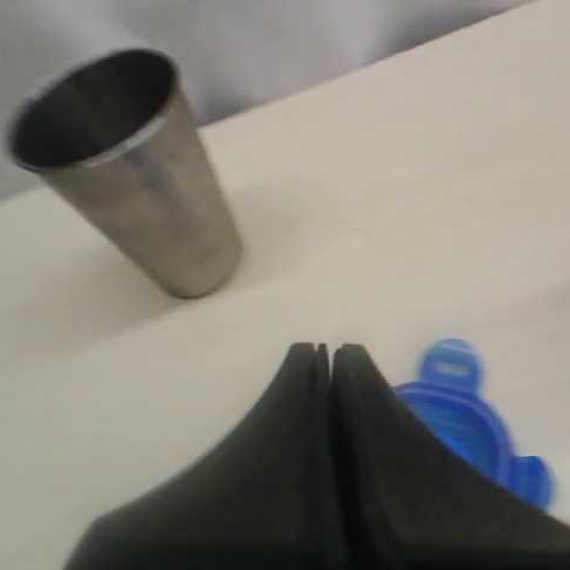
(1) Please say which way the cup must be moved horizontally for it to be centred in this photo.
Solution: right
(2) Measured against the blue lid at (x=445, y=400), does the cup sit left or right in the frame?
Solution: left
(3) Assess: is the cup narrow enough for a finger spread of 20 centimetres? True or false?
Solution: true
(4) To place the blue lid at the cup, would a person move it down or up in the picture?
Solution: up
